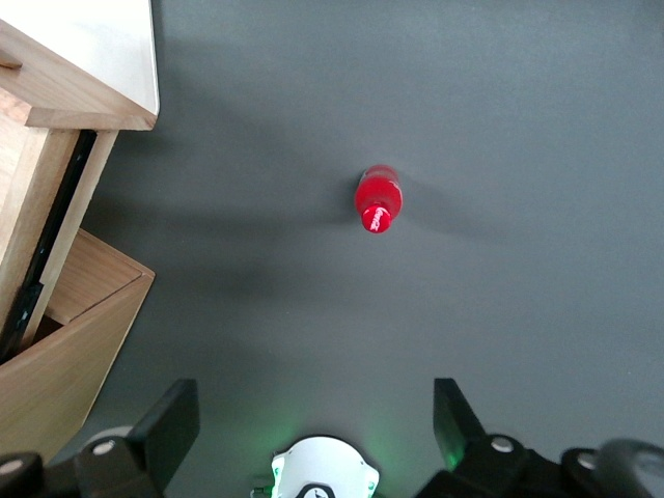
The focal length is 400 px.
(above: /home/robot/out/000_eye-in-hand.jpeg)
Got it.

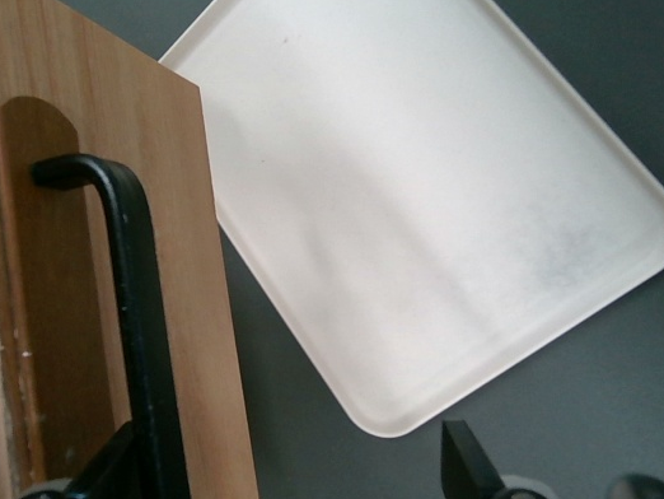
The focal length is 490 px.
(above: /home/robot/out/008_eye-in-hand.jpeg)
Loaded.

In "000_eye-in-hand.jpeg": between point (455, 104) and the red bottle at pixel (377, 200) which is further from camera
Point (455, 104)
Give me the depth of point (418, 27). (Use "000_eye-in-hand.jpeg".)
47.8 centimetres
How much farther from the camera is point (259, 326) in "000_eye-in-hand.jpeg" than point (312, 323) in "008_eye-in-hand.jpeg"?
23.3 centimetres
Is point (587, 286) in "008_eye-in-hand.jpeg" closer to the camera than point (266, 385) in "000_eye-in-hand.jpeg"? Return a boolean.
True
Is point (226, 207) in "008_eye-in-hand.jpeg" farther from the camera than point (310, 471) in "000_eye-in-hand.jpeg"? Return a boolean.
False
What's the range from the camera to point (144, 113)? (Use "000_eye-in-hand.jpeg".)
38.5 centimetres
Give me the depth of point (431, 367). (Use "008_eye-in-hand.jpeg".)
37.4 centimetres
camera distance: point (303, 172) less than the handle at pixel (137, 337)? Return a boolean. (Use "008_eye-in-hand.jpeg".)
False
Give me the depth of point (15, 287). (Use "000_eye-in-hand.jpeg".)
35.0 centimetres
